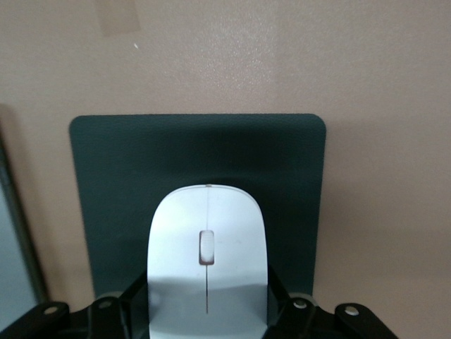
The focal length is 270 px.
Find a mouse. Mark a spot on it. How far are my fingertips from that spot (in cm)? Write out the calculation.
Where the fingertips would meet: pixel (210, 276), depth ≈ 16.4 cm
Mouse: pixel (207, 257), depth ≈ 13.3 cm
Forward = object depth - fingertip depth = 13.3 - 16.4 = -3.1 cm
Right of the fingertips ≈ 0.1 cm
Down from the fingertips ≈ -2.1 cm
Distance = √(forward² + right² + down²) = √((-3.1)² + 0.1² + (-2.1)²) = 3.7 cm
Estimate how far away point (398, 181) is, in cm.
17.0
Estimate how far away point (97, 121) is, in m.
0.170
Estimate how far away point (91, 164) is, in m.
0.177
